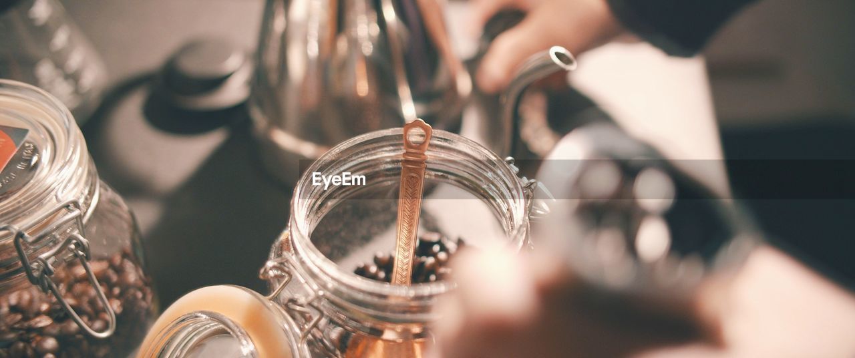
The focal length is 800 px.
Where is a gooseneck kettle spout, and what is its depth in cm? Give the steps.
Pixel: (524, 81)
Endpoints: (497, 150), (558, 46)
Apparent size = sqrt((558 - 497)^2 + (150 - 46)^2) = 121 px
True size ≈ 6.5 cm
Distance from the camera = focal length * true size / apparent size = 800 * 6.5 / 121 = 43.0 cm
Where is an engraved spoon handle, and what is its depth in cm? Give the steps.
Pixel: (411, 198)
Endpoints: (400, 284), (419, 119)
Apparent size = sqrt((419 - 400)^2 + (284 - 119)^2) = 166 px
True size ≈ 7.2 cm
Distance from the camera = focal length * true size / apparent size = 800 * 7.2 / 166 = 34.7 cm
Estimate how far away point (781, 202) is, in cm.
59.2
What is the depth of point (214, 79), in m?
0.56
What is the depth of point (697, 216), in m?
0.53
